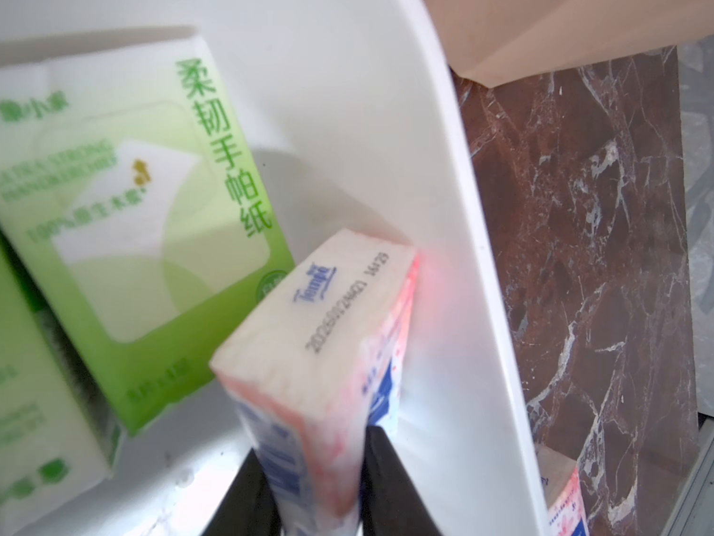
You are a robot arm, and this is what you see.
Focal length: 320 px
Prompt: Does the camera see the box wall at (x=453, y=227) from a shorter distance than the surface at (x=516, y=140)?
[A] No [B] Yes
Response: B

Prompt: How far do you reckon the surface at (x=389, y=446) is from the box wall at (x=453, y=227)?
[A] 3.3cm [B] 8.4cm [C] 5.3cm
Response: C

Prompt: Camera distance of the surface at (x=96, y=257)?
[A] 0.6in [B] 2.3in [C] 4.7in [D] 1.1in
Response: B

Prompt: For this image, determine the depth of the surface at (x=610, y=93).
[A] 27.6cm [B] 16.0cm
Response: A

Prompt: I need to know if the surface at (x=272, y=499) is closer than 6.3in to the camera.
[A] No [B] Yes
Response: B

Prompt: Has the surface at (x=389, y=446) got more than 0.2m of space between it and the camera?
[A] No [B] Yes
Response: A

